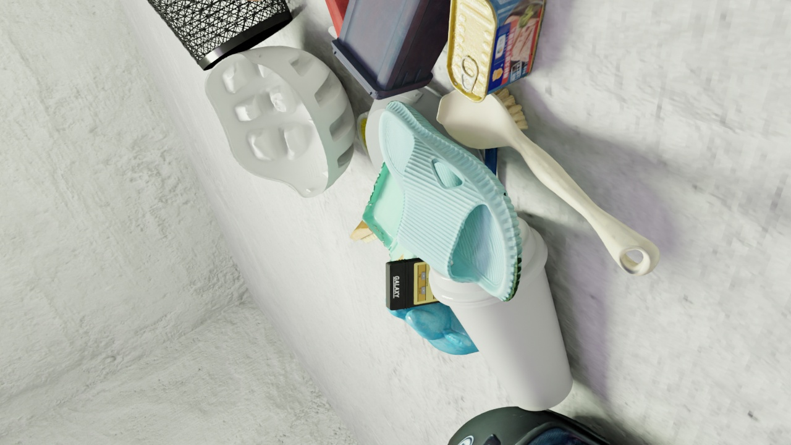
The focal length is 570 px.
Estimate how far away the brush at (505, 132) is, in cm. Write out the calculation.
Opposite edges: (445, 94), (659, 259)
Real size parallel to the image plane: about 22.7 cm
Size in the image = sqrt((659 - 445)^2 + (259 - 94)^2) = 270 px
Distance from the camera = focal length * real size / size in the image = 570 * 22.7 / 270 = 47.9 cm
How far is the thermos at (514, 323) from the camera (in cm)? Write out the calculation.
Opposite edges: (519, 219), (540, 410)
Real size parallel to the image plane: about 22.1 cm
Size in the image = sqrt((540 - 519)^2 + (410 - 219)^2) = 192 px
Distance from the camera = focal length * real size / size in the image = 570 * 22.1 / 192 = 65.6 cm
